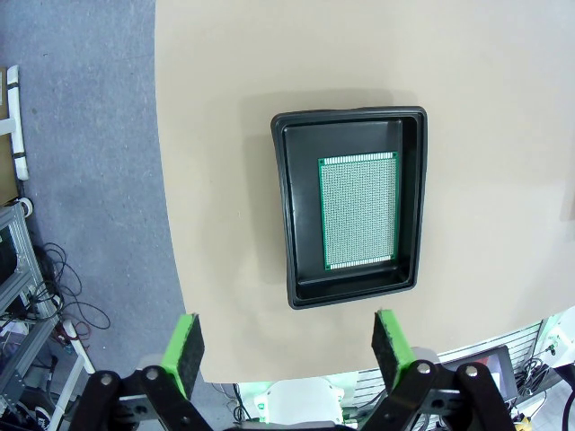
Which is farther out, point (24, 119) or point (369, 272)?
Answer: Farther: point (24, 119)
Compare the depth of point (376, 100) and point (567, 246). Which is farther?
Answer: Point (567, 246) is further.
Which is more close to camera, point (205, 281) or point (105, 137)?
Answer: Point (205, 281) is the nearer one.
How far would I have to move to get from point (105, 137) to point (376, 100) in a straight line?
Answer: roughly 108.6 centimetres
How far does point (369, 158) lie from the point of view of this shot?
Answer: About 29.9 centimetres from the camera.
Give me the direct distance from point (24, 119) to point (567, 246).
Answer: Somewhere around 169.7 centimetres.
